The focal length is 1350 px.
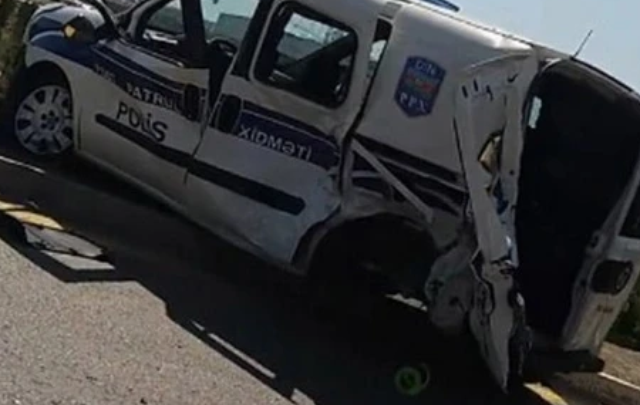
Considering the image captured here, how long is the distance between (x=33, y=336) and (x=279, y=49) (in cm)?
326

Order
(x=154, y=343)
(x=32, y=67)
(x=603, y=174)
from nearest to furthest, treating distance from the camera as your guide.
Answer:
(x=154, y=343) → (x=603, y=174) → (x=32, y=67)

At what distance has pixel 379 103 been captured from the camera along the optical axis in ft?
27.8

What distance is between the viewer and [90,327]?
6.88m

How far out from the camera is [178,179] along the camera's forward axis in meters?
9.29

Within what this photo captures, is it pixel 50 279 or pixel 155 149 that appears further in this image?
pixel 155 149

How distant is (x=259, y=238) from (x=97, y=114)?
5.70ft

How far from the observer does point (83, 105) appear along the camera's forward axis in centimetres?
980

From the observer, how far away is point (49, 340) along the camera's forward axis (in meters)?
6.43

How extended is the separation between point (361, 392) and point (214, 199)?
80.0 inches

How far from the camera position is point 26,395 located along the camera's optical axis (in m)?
5.60

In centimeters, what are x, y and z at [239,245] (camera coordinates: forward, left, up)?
(892, 53, -28)

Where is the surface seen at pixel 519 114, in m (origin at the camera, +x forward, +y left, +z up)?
(7.97, -1.18, 0.52)

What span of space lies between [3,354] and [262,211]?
3.03 meters

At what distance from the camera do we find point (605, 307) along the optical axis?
871 cm

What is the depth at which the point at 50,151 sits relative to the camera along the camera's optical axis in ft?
32.8

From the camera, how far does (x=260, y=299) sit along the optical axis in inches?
351

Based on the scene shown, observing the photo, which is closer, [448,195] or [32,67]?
[448,195]

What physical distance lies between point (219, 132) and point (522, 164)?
2019 millimetres

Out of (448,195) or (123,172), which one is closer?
(448,195)

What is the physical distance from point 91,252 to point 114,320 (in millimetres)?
1425

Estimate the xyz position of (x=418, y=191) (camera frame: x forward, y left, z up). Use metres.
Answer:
(8.25, -0.60, 0.07)

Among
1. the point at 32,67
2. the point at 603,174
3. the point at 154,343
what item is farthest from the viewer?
the point at 32,67
